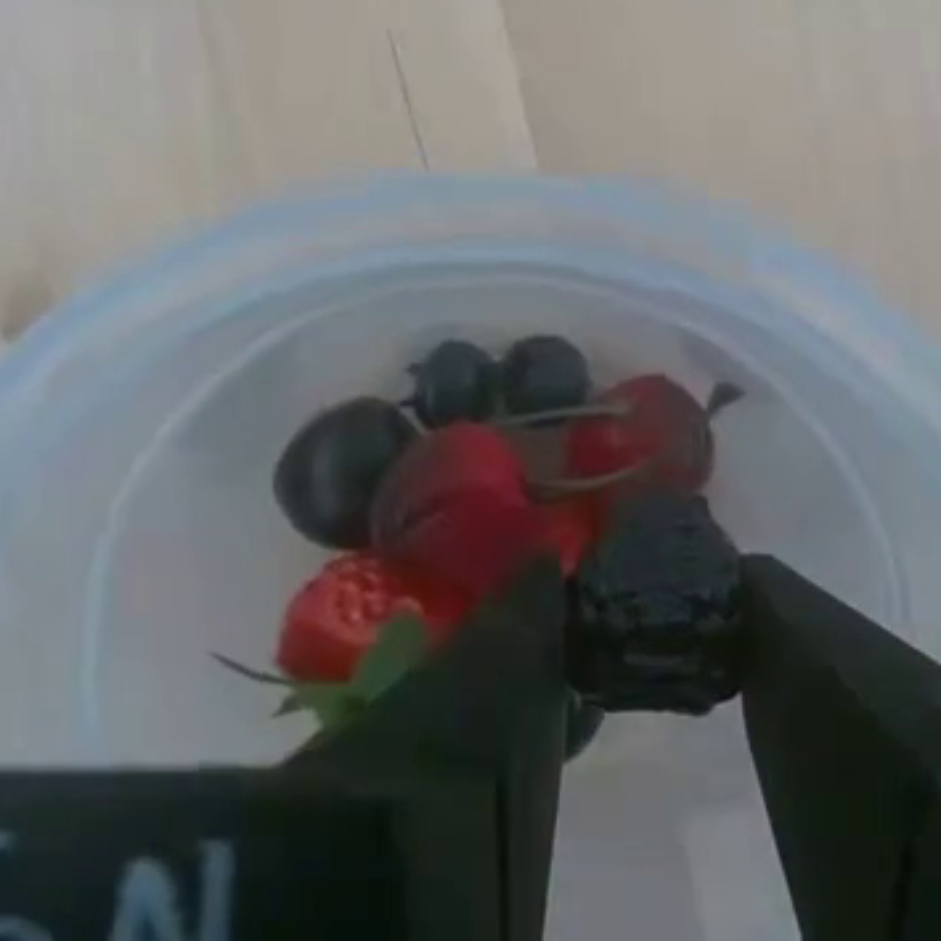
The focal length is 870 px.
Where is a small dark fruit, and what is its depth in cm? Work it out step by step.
Pixel: (542, 372)
Edge pixels: (501, 379), (587, 367)
Size in the image = sqrt((587 - 501)^2 + (379 - 367)^2) = 87 px
Real size ≈ 1.4 cm
Distance from the camera = focal length * real size / size in the image = 870 * 1.4 / 87 = 14.0 cm
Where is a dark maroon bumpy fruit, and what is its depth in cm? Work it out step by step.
Pixel: (653, 592)
Edge pixels: (652, 709), (664, 492)
Size in the image = sqrt((664 - 652)^2 + (709 - 492)^2) = 217 px
Real size ≈ 2.6 cm
Distance from the camera = focal length * real size / size in the image = 870 * 2.6 / 217 = 10.4 cm
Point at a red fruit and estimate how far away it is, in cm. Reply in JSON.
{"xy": [666, 406], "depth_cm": 13.9}
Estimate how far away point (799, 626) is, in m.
0.081
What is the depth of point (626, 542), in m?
0.101
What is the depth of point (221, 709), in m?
0.156
